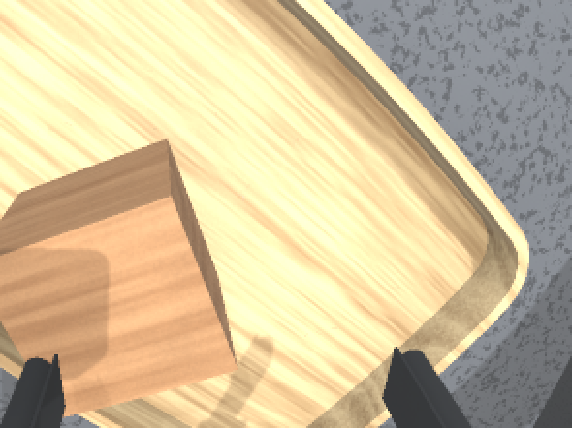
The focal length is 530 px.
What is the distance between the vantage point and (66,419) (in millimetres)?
177

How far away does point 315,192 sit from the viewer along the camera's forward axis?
0.160 meters

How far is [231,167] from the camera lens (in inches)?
5.94

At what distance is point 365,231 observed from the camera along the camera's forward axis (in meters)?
0.169

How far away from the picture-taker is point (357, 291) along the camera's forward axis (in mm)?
178

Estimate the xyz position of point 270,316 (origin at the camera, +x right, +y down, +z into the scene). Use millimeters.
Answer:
(-5, 34, 174)

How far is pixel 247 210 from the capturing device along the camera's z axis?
0.515ft

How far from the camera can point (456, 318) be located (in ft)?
0.591

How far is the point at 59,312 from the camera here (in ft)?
0.347

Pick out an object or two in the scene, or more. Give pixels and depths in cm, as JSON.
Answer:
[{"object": "block", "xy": [109, 281], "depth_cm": 10.6}, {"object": "tray", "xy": [127, 55], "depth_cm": 13.2}]
